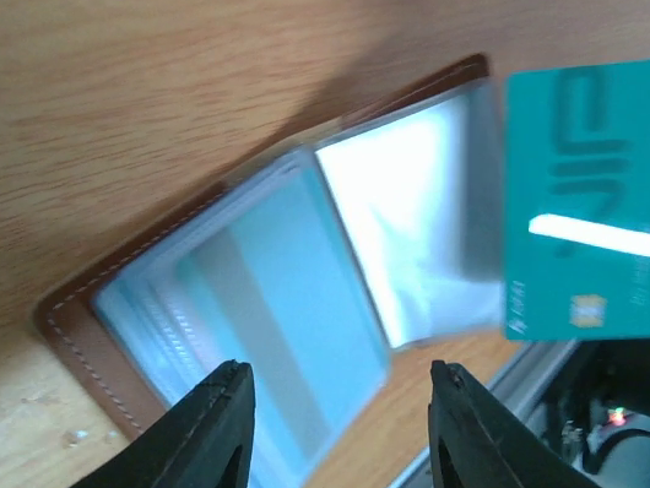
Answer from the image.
Input: Horizontally, is the card holder seen at (259, 274) to the left or right of the gripper in the frame?
Output: Left.
Input: Could you check if the card holder seen at (259, 274) is to the left or right of the teal card in this image?
Output: Left.
Input: Should the gripper be moved down or up in the picture so that it moves toward the teal card?
Output: Up.
Input: In screen terms, is the teal card up or down from the card holder seen at (259, 274)?
Output: Up.
Input: Does moving the gripper forward 22 mm result in the fingertips passing the card holder seen at (259, 274)? True or false?
Output: False.
Input: Quick check: if the gripper pushes 110 mm straight ahead, do the fingertips go beyond the teal card? True or false?
Output: True.
